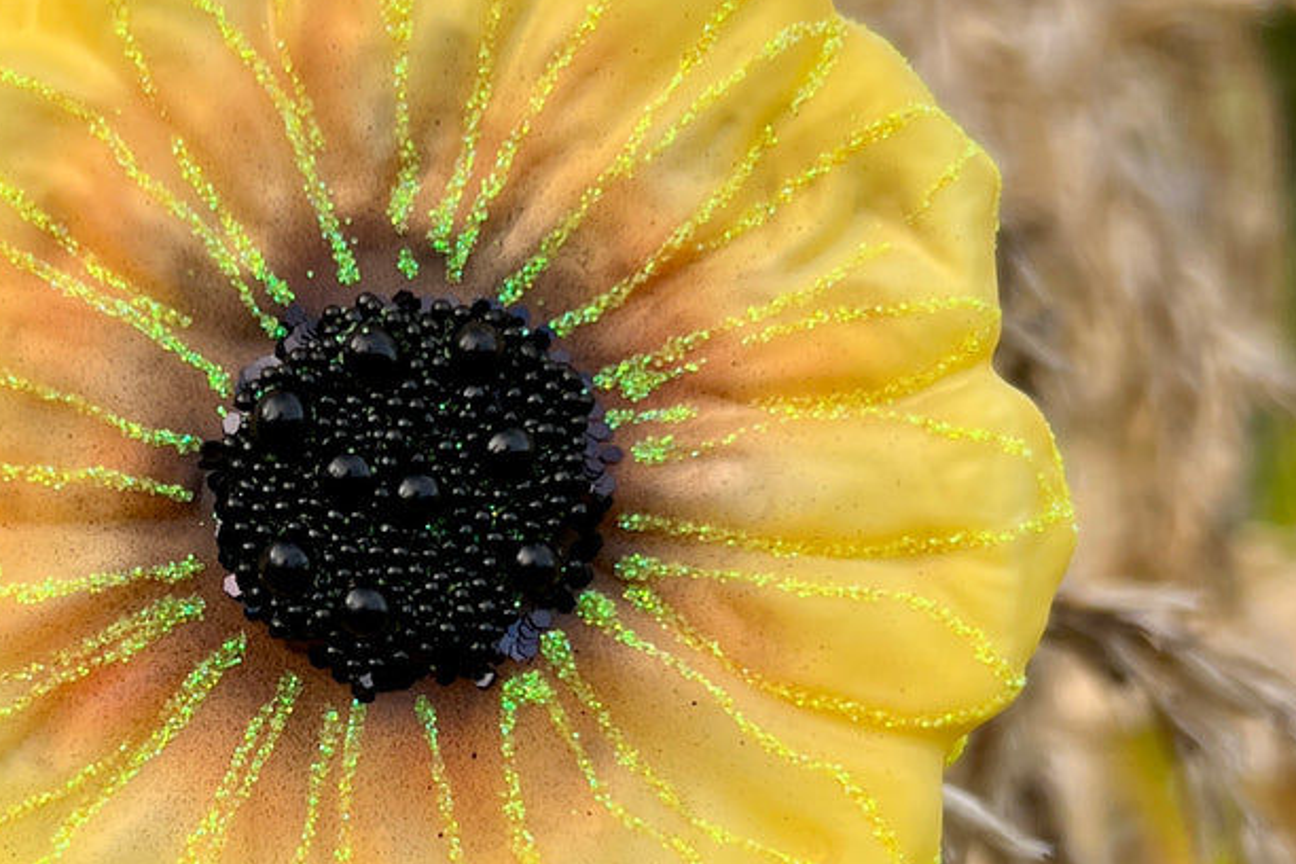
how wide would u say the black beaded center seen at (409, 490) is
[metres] I'd say 0.024 m.
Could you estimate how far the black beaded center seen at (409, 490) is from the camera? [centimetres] Close to 17.4 cm.
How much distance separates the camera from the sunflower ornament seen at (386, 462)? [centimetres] Estimated at 17.5 cm.
